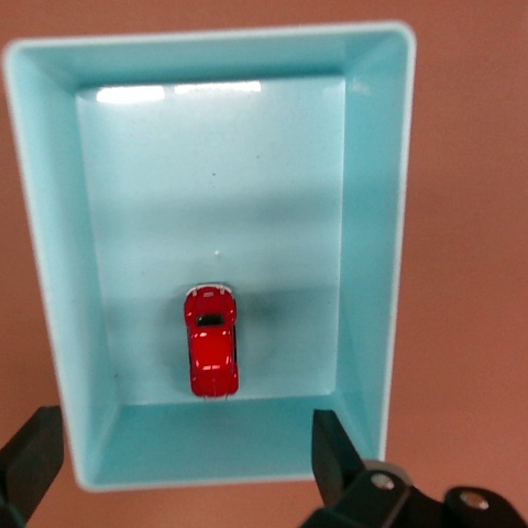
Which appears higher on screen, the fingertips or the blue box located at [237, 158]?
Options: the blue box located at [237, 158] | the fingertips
the blue box located at [237, 158]
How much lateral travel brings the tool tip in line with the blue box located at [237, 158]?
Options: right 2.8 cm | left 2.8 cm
right 2.8 cm
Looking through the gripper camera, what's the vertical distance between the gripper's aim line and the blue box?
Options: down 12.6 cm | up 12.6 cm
up 12.6 cm
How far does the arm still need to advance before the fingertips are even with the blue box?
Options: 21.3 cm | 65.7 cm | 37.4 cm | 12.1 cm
21.3 cm
